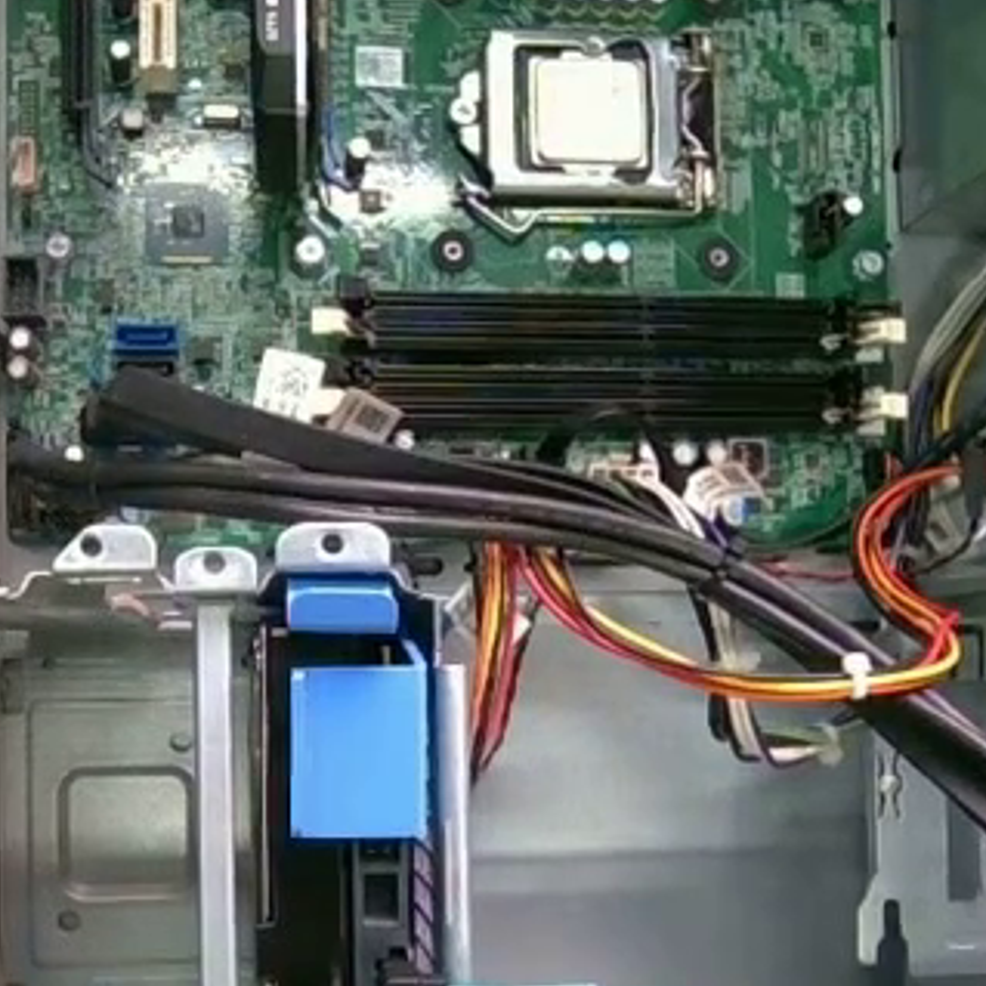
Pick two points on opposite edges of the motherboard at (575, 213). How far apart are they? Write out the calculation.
Physical size ≈ 24.8 cm
Opposite edges: (4, 213), (888, 213)
Apparent size = 888 - 4 = 884 px
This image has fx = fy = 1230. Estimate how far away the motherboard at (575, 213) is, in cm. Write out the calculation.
Depth = focal length * physical size / apparent size = 1230 * 24.8 / 884 = 34.5 cm
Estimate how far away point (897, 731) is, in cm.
26.3
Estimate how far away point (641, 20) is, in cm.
34.1
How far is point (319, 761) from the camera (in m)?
0.187
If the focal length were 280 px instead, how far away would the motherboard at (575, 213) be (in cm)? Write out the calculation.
Depth = focal length * physical size / apparent size = 280 * 24.8 / 884 = 7.9 cm
